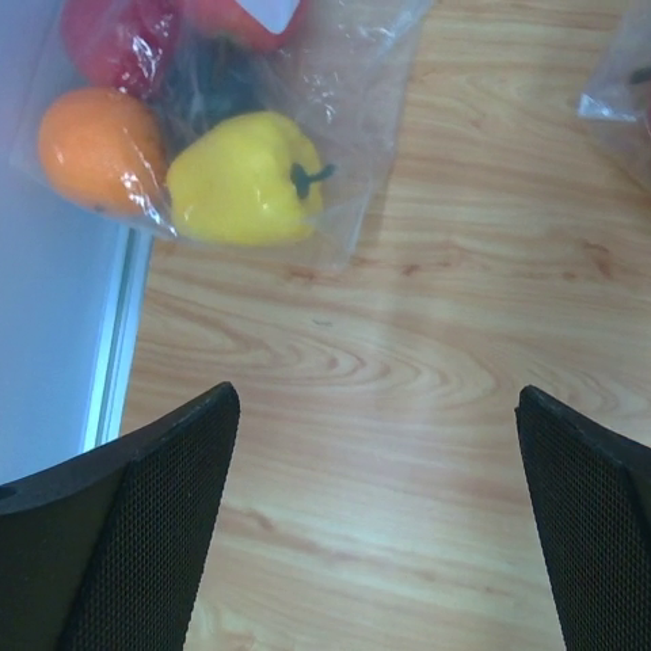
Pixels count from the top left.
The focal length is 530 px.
If the gripper's fingertips can go 40 cm, is the small white label seen at [277, 21] close enough to reach in a straight line?
A. Yes
B. No
A

Find the small white label seen at [277, 21] in the image. Is the red fruit seen at [120, 41] to the right or left of it?
A. left
B. right
A

